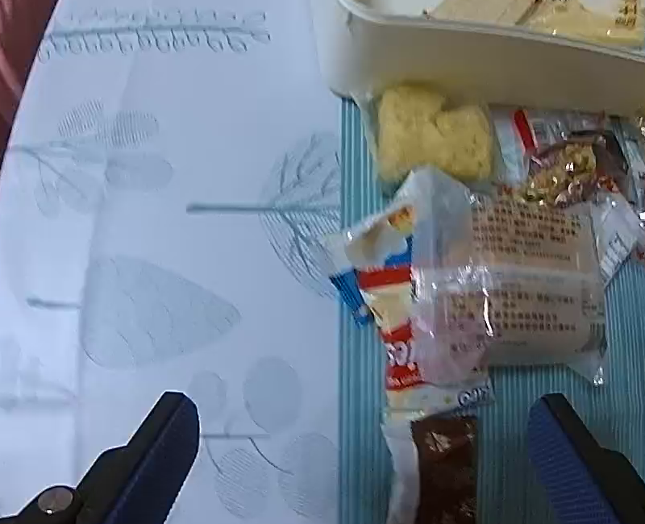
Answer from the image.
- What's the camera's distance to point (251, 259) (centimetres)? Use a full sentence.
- The camera is separated from point (251, 259) by 26.0 centimetres.
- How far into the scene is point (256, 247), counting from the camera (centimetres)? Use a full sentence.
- The z-distance from the camera to point (256, 247) is 26.2 centimetres.
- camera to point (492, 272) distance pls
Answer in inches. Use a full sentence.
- From the lens, point (492, 272) is about 8.3 inches away.
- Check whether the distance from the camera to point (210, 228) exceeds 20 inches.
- Nope
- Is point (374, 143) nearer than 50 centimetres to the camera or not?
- Yep
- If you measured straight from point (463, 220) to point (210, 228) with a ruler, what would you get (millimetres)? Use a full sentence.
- The Euclidean distance from point (463, 220) to point (210, 228) measures 130 millimetres.
